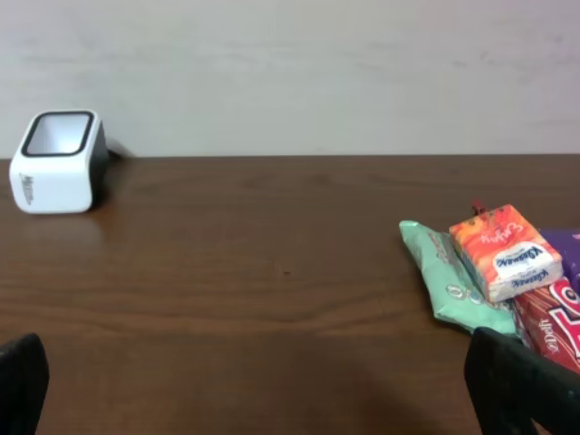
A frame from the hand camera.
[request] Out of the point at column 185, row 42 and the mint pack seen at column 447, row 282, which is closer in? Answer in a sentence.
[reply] Checking the point at column 185, row 42 against the mint pack seen at column 447, row 282, the one with less depth is the mint pack seen at column 447, row 282.
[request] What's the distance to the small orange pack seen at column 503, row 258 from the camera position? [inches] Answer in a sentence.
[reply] The camera sees the small orange pack seen at column 503, row 258 at a depth of 12.9 inches.
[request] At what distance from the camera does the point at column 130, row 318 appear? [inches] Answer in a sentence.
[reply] The point at column 130, row 318 lies at roughly 13.0 inches from the camera.
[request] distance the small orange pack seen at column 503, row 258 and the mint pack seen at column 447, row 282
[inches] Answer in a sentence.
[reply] The actual distance between the small orange pack seen at column 503, row 258 and the mint pack seen at column 447, row 282 is close to 1.7 inches.
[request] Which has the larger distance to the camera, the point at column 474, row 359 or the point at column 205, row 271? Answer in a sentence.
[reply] Of the point at column 474, row 359 and the point at column 205, row 271, the camera is farther from the point at column 205, row 271.
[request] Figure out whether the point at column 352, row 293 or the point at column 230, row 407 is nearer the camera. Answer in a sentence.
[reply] When the point at column 230, row 407 and the point at column 352, row 293 are compared by distance to the camera, the closer is the point at column 230, row 407.
